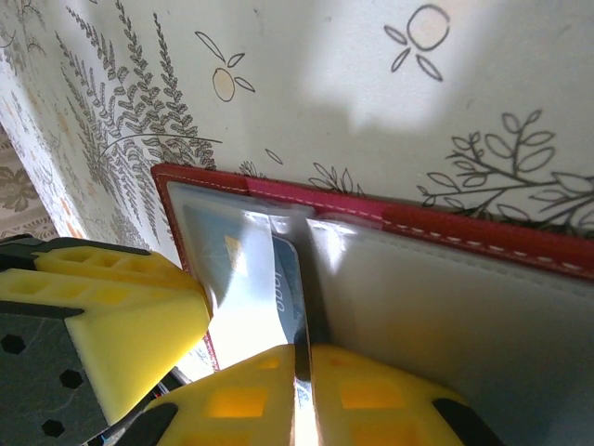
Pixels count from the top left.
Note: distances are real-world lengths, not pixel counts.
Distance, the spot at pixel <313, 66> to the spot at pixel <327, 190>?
Approx. 2.4 centimetres

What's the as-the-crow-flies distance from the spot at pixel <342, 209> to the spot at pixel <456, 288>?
Approx. 2.6 centimetres

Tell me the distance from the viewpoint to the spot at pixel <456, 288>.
Approx. 5.8 centimetres

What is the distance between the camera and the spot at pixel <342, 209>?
Approx. 7.3 centimetres

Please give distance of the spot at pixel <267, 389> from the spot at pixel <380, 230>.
Approx. 3.7 centimetres

